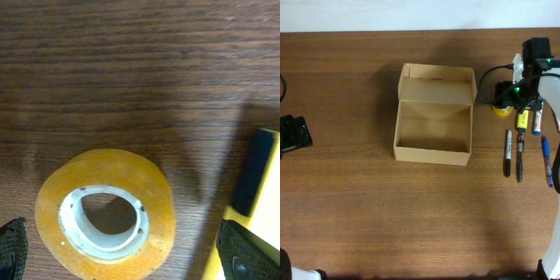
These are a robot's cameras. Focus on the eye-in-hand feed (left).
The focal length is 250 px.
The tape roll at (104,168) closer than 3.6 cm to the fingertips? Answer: Yes.
